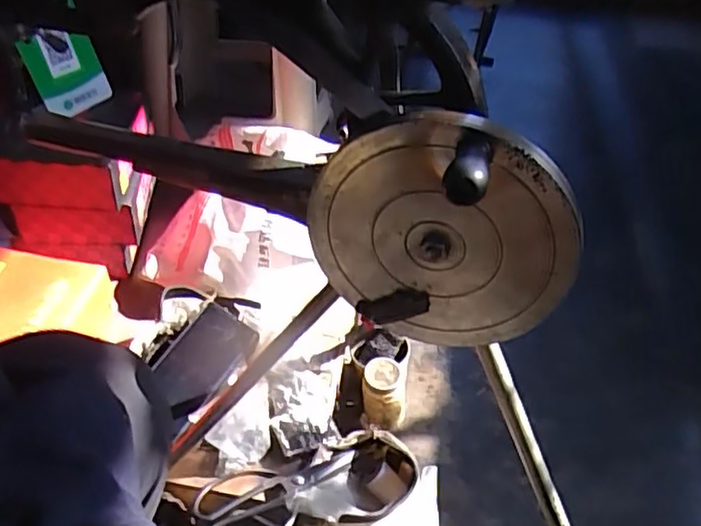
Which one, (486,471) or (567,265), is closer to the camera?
(567,265)

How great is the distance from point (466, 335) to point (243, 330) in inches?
13.35

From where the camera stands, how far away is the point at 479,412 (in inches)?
31.29

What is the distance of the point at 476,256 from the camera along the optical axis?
400mm

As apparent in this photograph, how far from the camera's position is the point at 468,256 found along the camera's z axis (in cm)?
40.2

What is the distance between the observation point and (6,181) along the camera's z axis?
2.571ft

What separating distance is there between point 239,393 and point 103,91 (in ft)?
1.679

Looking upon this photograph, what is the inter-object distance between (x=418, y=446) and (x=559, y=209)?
0.477m

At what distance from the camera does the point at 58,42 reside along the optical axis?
0.766 meters

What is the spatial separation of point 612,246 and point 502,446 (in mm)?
429

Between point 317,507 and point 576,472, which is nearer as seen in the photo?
point 317,507

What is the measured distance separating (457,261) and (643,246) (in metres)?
0.792

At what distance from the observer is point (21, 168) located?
2.527 ft

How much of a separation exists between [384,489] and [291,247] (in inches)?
13.11

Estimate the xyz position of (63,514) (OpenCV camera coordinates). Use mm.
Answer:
(-112, 98, 246)

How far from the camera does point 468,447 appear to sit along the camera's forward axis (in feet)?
2.518

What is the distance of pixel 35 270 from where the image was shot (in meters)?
0.776

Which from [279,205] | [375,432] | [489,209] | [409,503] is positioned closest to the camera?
[489,209]

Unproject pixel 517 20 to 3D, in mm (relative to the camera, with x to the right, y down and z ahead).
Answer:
(362, -527, 1425)

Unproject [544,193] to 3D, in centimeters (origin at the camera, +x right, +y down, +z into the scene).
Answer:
(10.6, -3.8, 36.0)

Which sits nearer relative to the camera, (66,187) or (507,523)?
(507,523)

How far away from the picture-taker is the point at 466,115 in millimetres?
359

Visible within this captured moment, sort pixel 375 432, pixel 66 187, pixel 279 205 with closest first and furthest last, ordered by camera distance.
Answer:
pixel 279 205, pixel 375 432, pixel 66 187
